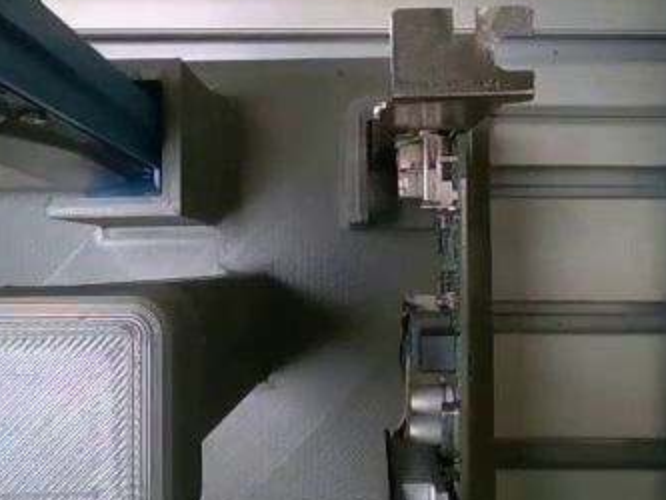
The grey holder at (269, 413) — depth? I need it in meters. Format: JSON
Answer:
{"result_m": 0.226}
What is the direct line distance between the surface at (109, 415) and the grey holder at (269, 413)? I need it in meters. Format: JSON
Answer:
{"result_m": 0.144}
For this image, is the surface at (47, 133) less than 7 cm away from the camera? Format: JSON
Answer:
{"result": false}
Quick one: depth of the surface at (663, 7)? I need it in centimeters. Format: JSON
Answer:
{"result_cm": 22.9}
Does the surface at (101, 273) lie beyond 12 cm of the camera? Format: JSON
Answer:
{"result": true}
